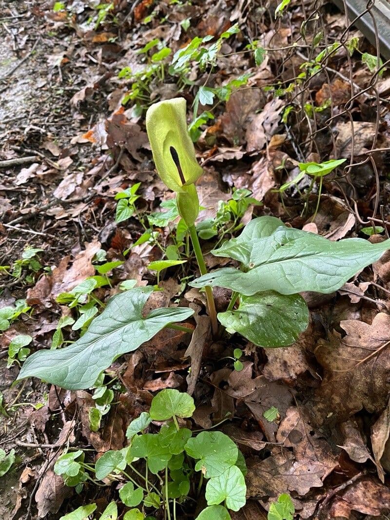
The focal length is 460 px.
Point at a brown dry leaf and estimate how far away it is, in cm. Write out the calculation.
Position in the image: (197, 349)
Edge pixels: (190, 394), (196, 305)
Apparent span = √((196 − 190)² + (394 − 305)²) = 89 px
True span ≈ 9.3 cm
Depth = focal length × true span / apparent span = 460 × 9.3 / 89 = 48.1 cm
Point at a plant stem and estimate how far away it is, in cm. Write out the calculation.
Position in the image: (204, 272)
Edge pixels: (191, 225), (216, 335)
Apparent span = √((216 − 191)² + (335 − 225)²) = 113 px
True span ≈ 11.4 cm
Depth = focal length × true span / apparent span = 460 × 11.4 / 113 = 46.4 cm
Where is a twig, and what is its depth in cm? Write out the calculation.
Position in the image: (37, 445)
Edge pixels: (15, 443), (62, 447)
Apparent span = √((62 − 15)² + (447 − 443)²) = 47 px
True span ≈ 5.1 cm
Depth = focal length × true span / apparent span = 460 × 5.1 / 47 = 49.9 cm
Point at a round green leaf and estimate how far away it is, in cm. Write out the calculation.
Position in the image: (267, 318)
Edge pixels: (219, 319), (308, 317)
Apparent span = √((308 − 219)² + (319 − 317)²) = 89 px
True span ≈ 7.9 cm
Depth = focal length × true span / apparent span = 460 × 7.9 / 89 = 40.8 cm
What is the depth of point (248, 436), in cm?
43.9
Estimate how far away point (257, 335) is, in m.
0.401
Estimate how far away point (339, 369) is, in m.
0.432
